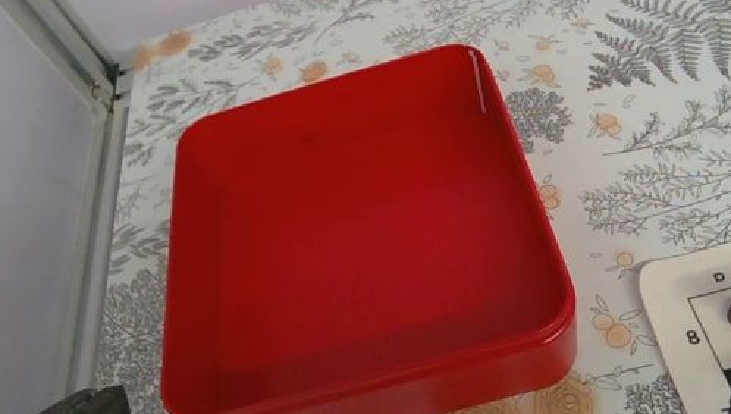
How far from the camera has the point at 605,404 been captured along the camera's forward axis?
0.282 metres

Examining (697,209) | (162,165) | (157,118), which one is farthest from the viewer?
(157,118)

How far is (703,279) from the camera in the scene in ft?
0.982

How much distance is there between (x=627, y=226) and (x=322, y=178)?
18.2cm

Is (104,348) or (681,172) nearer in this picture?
(681,172)

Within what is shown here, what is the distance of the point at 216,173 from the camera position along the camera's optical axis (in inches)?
15.92

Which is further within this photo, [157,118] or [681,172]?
[157,118]

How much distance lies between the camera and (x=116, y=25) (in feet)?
1.795

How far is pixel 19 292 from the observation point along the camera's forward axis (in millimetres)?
417

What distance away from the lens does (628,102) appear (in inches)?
14.66

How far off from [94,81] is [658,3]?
1.480ft

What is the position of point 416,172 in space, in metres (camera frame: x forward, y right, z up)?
(0.380, 0.031, 0.021)

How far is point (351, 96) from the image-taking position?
1.234 feet

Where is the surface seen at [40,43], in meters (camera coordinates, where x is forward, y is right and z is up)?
(0.513, -0.254, 0.129)

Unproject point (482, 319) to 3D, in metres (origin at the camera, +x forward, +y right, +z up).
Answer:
(0.317, 0.059, -0.056)

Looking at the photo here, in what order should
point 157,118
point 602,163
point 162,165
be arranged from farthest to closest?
point 157,118 → point 162,165 → point 602,163

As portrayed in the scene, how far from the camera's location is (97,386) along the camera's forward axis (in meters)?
0.367

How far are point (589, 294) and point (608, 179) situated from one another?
7.2 centimetres

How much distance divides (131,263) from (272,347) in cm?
12.3

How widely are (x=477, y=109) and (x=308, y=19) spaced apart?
18.2 cm

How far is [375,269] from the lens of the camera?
0.352m

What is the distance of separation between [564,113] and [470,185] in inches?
3.08

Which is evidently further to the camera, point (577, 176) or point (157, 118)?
point (157, 118)
